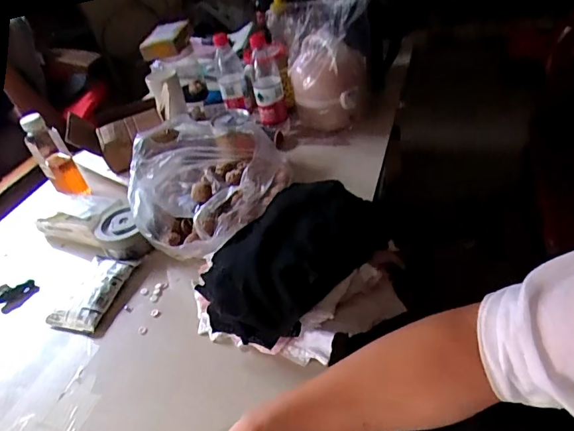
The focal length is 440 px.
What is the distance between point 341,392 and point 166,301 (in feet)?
1.26

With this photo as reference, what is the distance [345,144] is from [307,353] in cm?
49.2

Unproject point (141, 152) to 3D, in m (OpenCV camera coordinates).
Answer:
(-0.248, -0.108, 0.748)

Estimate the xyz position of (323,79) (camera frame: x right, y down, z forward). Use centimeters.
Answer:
(7.4, -27.8, 89.7)

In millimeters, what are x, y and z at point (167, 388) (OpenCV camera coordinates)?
(-153, 221, 559)

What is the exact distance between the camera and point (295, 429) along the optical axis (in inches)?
14.08

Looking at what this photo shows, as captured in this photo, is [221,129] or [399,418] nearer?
[399,418]

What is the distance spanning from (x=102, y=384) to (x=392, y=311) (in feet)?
1.33

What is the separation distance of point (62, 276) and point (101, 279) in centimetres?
11.5

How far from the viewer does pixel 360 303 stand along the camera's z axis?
1.971 ft

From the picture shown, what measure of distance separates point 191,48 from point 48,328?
30.34 inches

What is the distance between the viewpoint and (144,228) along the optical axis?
67.1cm

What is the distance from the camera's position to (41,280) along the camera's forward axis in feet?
2.49

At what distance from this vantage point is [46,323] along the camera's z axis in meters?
0.67

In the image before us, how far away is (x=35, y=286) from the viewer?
0.74 m

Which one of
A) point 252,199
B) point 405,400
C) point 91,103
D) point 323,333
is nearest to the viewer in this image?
point 405,400

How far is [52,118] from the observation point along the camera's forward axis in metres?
1.24

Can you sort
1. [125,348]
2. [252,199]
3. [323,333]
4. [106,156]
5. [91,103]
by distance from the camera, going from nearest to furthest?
1. [323,333]
2. [125,348]
3. [252,199]
4. [106,156]
5. [91,103]

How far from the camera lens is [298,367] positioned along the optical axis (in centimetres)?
54.6

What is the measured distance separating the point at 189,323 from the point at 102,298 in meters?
0.15

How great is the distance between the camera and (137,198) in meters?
0.71

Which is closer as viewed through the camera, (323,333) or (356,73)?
(323,333)
